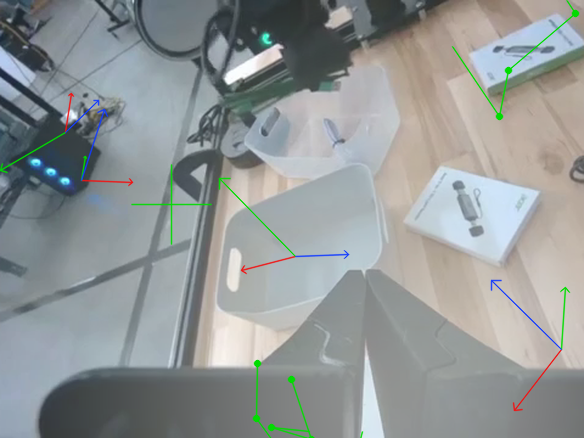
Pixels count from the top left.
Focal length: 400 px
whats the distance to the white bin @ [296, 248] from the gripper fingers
About 41.3cm straight-line.
